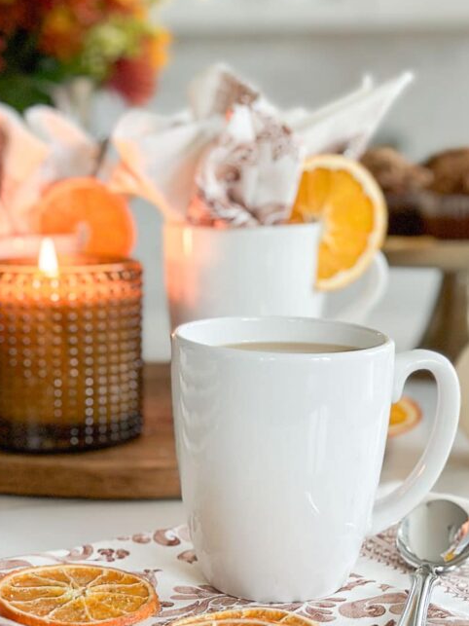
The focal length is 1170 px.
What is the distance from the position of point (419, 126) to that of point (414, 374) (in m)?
3.06

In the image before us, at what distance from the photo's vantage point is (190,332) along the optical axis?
661mm

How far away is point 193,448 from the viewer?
0.64 metres

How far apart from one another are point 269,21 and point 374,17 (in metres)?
0.34

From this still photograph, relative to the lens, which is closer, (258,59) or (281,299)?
(281,299)

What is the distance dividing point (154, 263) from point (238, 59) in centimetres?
188

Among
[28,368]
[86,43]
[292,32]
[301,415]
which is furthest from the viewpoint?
[292,32]

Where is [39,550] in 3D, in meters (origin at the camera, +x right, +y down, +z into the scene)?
(-0.13, 0.15, 0.76)

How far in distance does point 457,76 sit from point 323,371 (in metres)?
3.89

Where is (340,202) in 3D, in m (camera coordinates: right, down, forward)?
(0.09, -0.10, 1.02)

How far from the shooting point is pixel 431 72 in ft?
14.1

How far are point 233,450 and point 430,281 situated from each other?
220 centimetres

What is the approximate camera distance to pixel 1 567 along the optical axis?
0.65 meters

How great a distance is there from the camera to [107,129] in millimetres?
3669

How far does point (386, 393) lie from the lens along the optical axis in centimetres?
63

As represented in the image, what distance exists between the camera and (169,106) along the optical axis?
13.3 ft

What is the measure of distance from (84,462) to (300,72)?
345 cm

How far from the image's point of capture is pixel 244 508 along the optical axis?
24.4 inches

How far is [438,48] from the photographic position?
4.27m

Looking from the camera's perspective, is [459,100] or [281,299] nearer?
[281,299]

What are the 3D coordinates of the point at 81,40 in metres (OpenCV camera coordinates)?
(-0.18, -0.31, 1.34)

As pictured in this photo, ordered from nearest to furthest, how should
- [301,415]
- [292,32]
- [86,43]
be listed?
[301,415], [86,43], [292,32]

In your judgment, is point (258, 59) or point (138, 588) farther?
point (258, 59)
